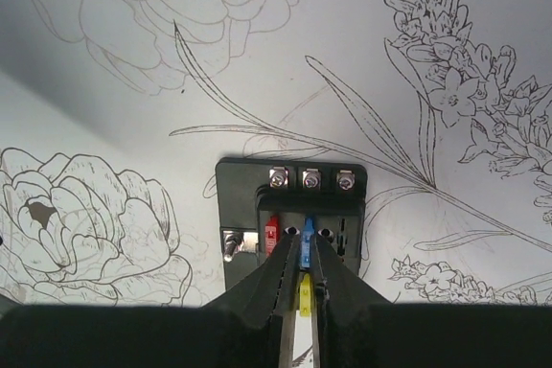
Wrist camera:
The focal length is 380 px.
the flower-print table cover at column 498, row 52 forward offset from fingertips along the tool axis (millimetres): 59
measured depth of the yellow fuse (millimetres): 174
the fuse box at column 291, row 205 approach depth from fingertips (millimetres): 23
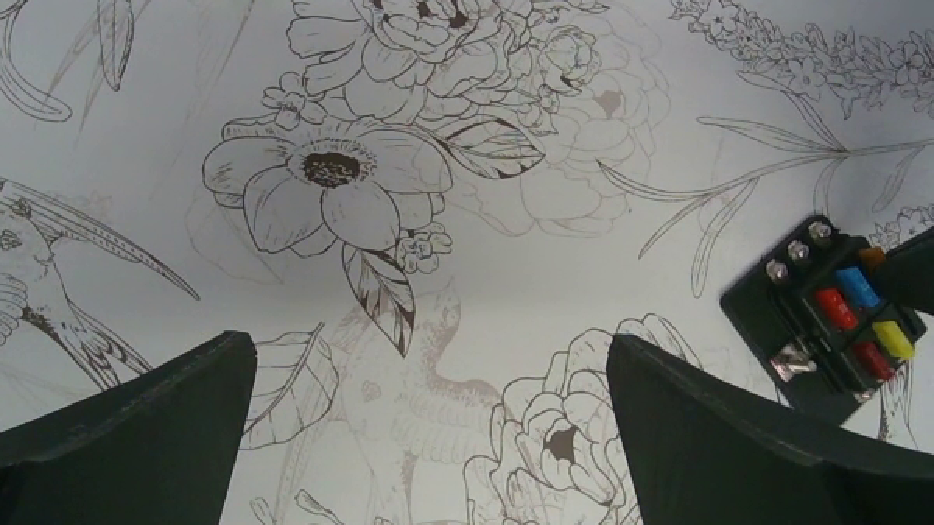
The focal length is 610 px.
the fuse box at column 832, row 321 forward offset from fingertips along the tool axis (millimetres): 73
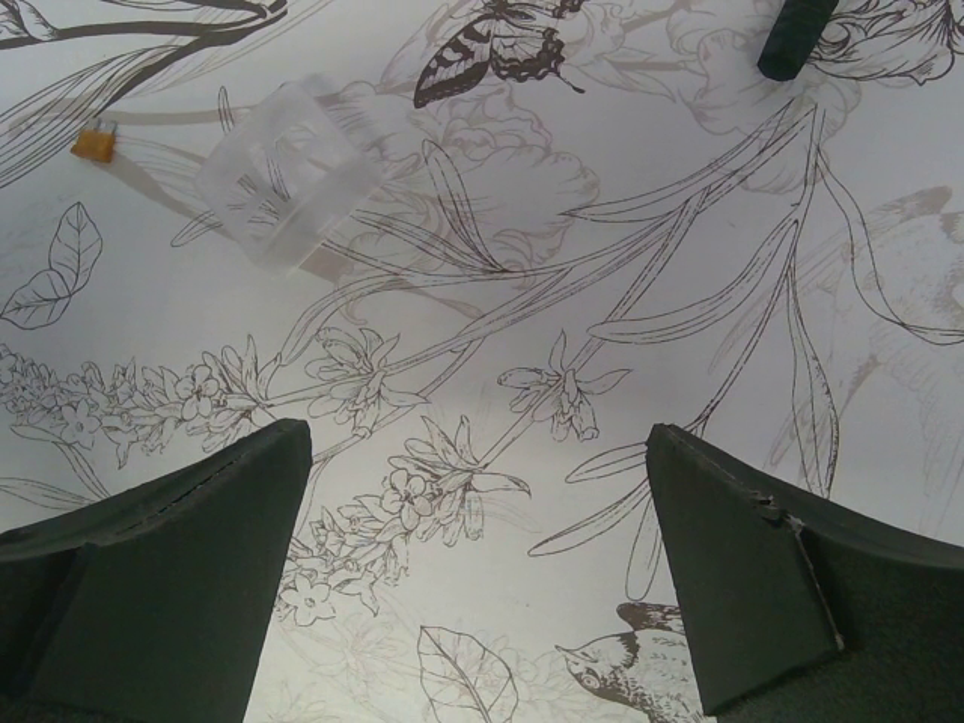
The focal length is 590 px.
the small orange fuse at column 95, row 143 forward offset from fingertips along the tool axis (millimetres): 166
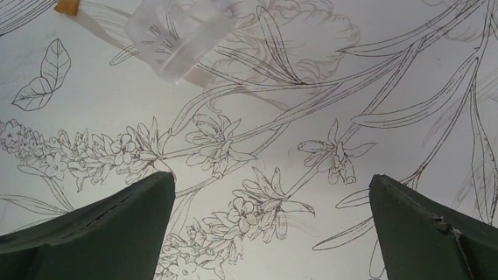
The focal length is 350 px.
the small orange fuse at column 66, row 4 forward offset from fingertips along the tool axis (millimetres): 173
